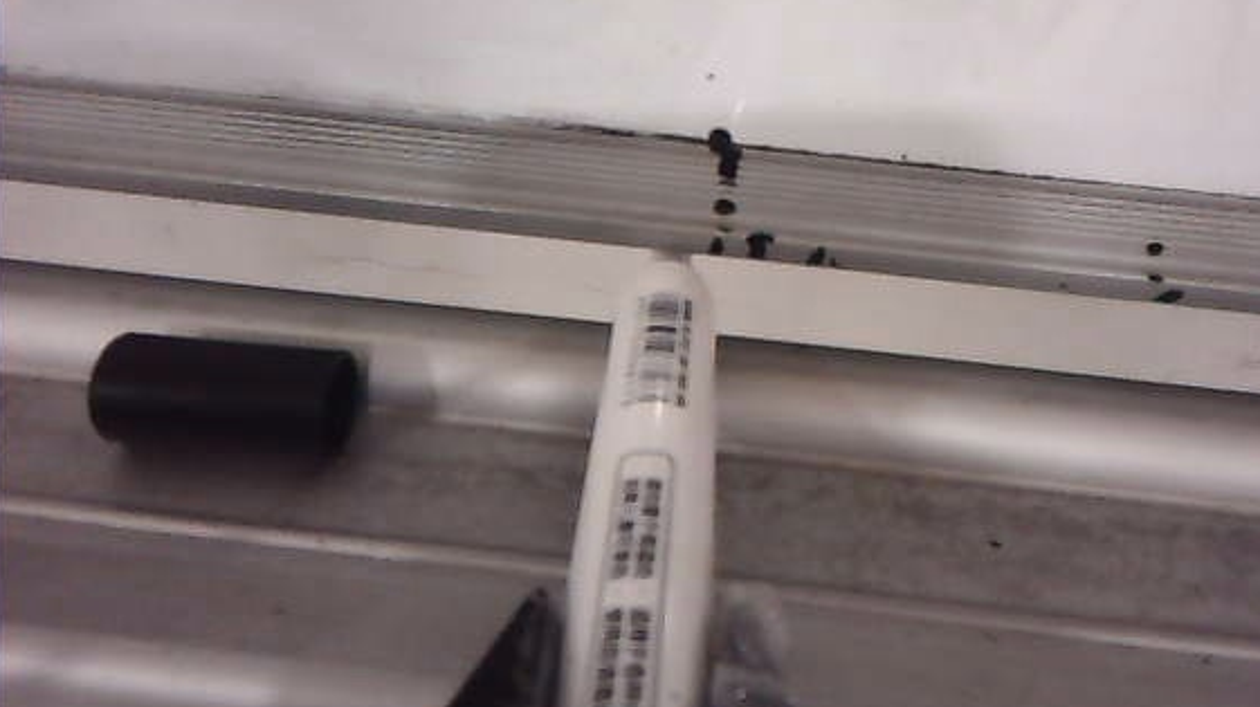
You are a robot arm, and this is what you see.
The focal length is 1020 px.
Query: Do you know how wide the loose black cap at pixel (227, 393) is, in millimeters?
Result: approx. 14 millimeters
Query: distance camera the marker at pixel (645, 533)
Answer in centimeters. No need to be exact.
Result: approx. 11 centimeters
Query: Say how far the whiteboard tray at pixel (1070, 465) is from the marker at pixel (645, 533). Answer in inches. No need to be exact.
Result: approx. 3 inches
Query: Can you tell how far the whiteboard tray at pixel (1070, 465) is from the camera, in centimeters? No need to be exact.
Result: approx. 15 centimeters
